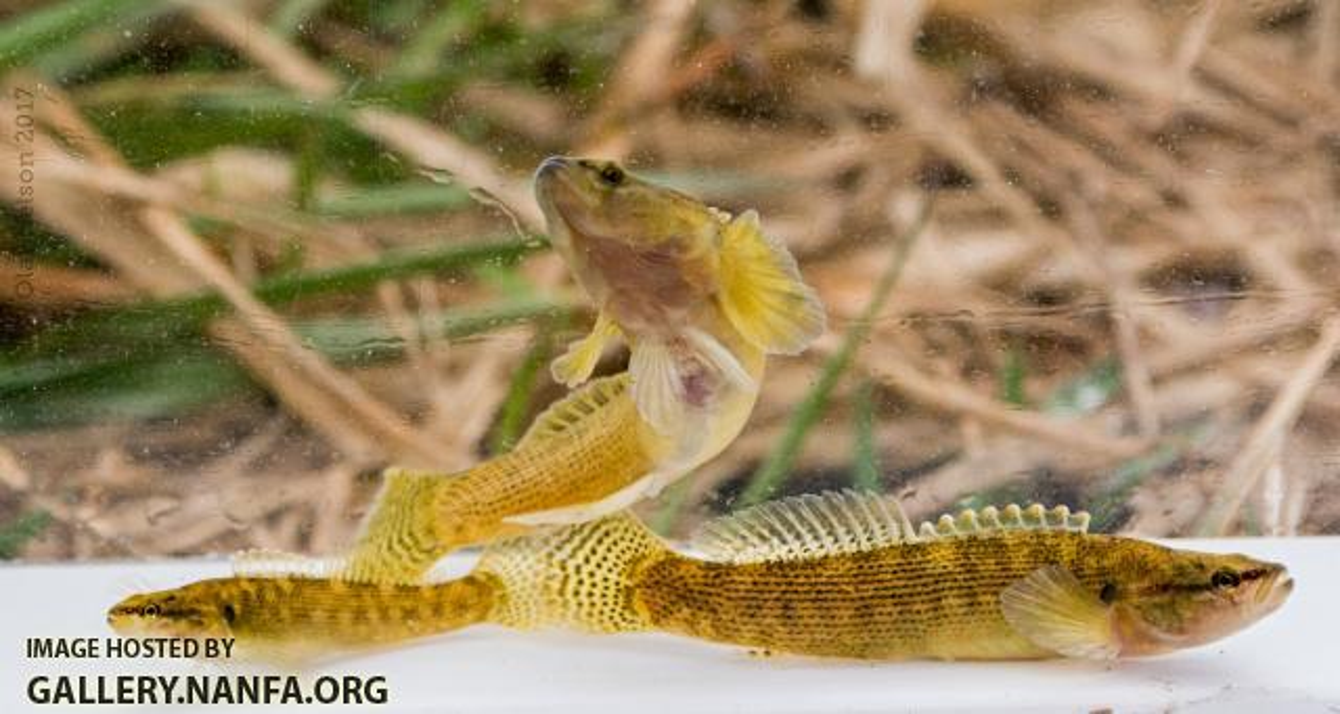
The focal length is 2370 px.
Q: Planning a pinch grasp on the green plant stem near column 830, row 373: how wide is it?
A: 0.2 cm
Q: What is the depth value of the green plant stem near column 830, row 373?
A: 23.3 cm
